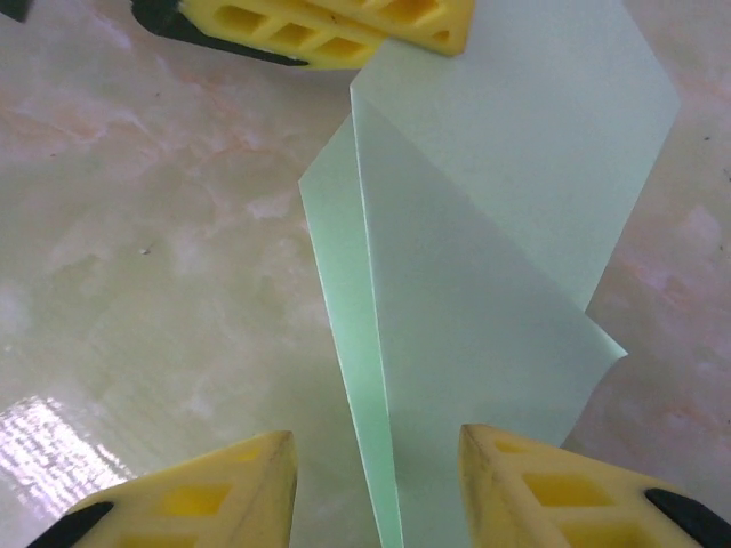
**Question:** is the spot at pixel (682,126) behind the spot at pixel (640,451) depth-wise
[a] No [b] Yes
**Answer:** b

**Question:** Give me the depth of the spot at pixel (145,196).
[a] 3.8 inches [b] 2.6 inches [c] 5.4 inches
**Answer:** c

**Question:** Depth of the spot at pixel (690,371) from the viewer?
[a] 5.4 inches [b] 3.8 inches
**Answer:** a

